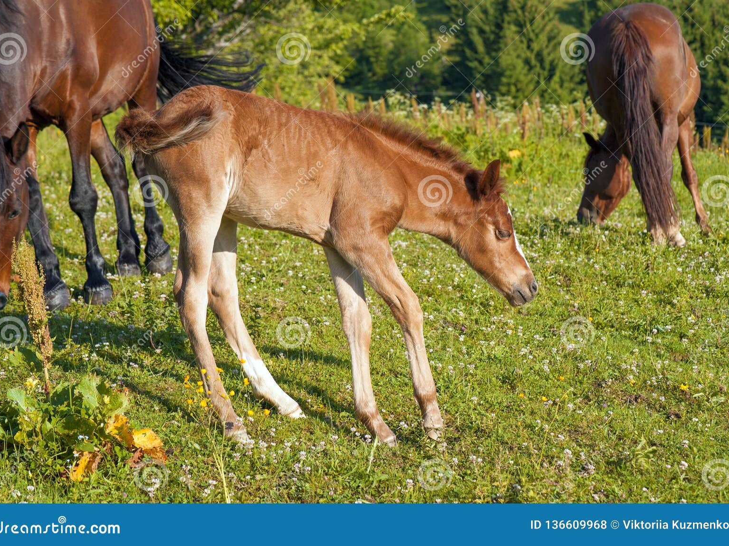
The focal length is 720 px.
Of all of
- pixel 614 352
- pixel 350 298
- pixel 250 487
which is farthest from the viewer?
pixel 614 352

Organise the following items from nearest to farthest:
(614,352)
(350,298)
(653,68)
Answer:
1. (350,298)
2. (614,352)
3. (653,68)

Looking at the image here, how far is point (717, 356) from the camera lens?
6000 mm

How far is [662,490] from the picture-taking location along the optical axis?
13.8 ft

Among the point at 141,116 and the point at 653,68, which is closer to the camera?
the point at 141,116

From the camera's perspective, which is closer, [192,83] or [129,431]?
[129,431]

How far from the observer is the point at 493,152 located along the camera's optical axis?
531 inches

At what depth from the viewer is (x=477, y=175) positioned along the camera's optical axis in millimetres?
5152

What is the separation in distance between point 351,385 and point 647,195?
4620 millimetres

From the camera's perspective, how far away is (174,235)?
9.39 metres

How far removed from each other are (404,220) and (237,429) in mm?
1802

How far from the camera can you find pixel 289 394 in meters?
5.43

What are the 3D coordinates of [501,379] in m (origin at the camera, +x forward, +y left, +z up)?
(5.68, -1.07, -0.84)

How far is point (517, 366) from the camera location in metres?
5.86

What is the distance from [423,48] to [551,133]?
42840 mm

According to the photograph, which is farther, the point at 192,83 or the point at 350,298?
the point at 192,83

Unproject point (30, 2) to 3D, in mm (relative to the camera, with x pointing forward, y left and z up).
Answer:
(6555, 3021, 2454)

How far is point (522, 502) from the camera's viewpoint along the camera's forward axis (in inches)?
156

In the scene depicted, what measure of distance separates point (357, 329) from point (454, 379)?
1.09 m

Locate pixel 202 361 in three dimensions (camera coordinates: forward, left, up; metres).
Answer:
(4.75, 1.06, -0.58)

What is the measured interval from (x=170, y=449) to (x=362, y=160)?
87.9 inches

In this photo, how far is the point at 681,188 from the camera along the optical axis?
11711mm

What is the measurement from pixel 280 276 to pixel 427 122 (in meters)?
8.46
